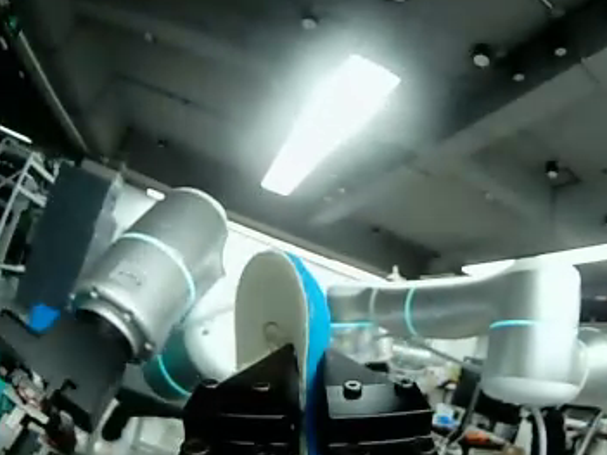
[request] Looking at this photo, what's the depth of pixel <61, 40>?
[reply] Depth: 253.4 cm.
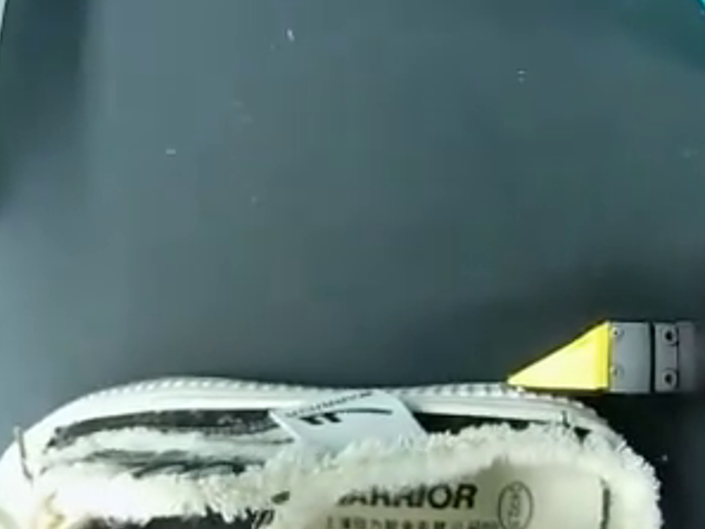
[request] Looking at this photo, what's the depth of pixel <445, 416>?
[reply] Depth: 14.3 cm.
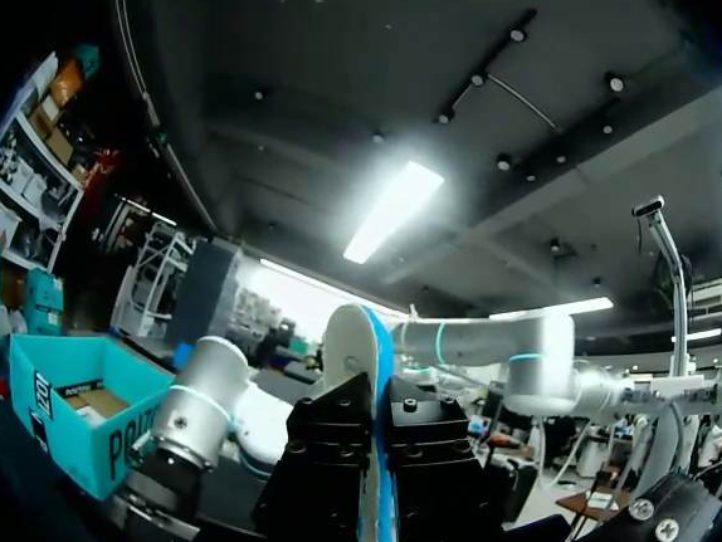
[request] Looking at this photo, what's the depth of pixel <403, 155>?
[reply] Depth: 226.1 cm.
